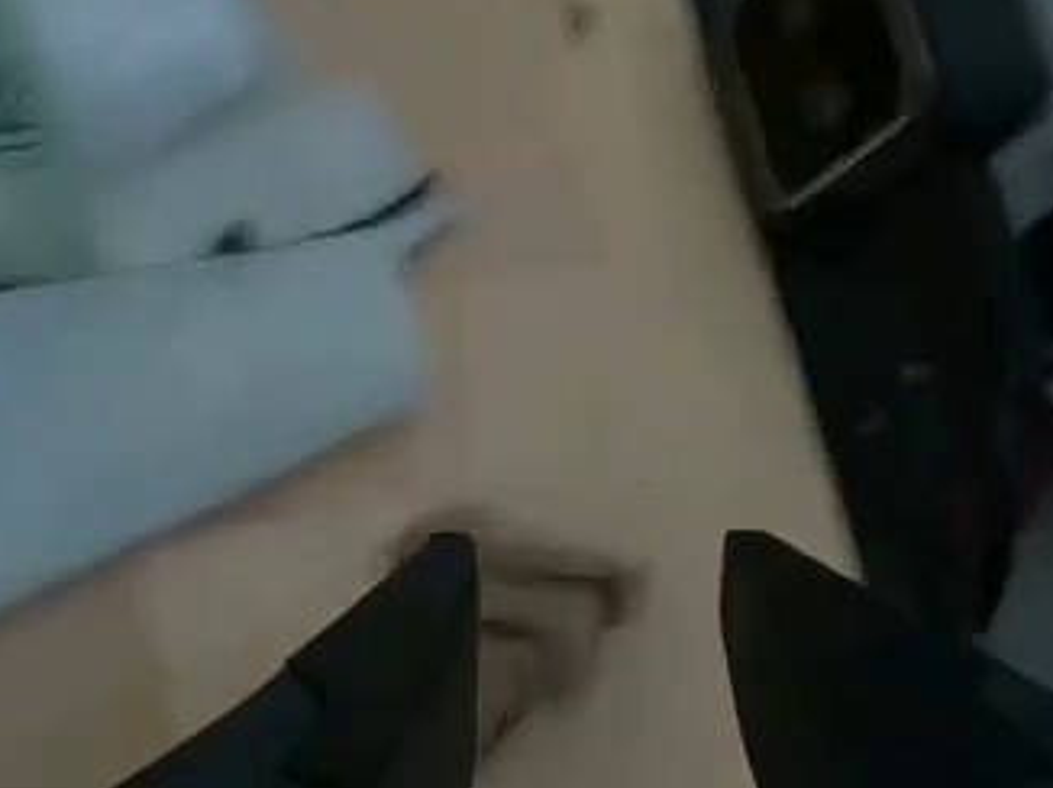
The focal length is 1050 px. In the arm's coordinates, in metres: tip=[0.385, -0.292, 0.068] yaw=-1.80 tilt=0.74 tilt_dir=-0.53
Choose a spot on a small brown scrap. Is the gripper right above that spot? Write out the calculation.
Small brown scrap: pixel (541, 611)
Where the gripper would land: (472, 650)
Error right in the image ≈ 0.010 m
Error up in the image ≈ 0.005 m
Image right, in the arm's axes = (cos(yaw), sin(yaw)) = (cos(-1.80), sin(-1.80)) = (-0.227, -0.974)
Image up, in the arm's axes = (-sin(yaw), cos(yaw)) = (0.974, -0.227)
Move = error right * image right + error up * image up = 0.010 * (-0.227, -0.974) + 0.005 * (0.974, -0.227) = (0.003, -0.011) m
Target = tip + move = (0.385, -0.292) + (0.003, -0.011) = (0.388, -0.303) m
Length of the move = sqrt(0.003^2 + (-0.011)^2) = 0.011 m
Lined up (within 0.02 m)? 0.011 < 0.02, so yes
